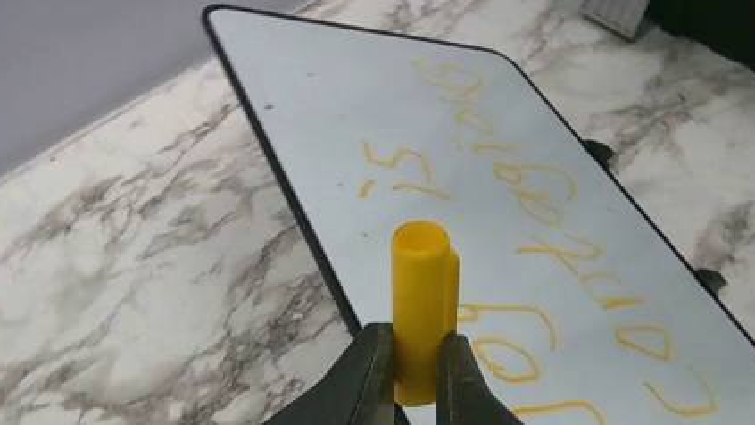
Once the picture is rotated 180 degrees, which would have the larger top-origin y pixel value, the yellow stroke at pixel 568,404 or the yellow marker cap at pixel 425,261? the yellow marker cap
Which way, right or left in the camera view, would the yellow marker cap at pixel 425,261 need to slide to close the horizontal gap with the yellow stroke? right
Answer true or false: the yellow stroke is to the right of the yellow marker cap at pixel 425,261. true
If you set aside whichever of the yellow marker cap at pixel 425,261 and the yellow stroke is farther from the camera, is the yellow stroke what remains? no
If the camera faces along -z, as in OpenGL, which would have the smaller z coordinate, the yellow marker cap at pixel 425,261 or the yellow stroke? the yellow stroke
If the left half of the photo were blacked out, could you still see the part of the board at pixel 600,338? yes
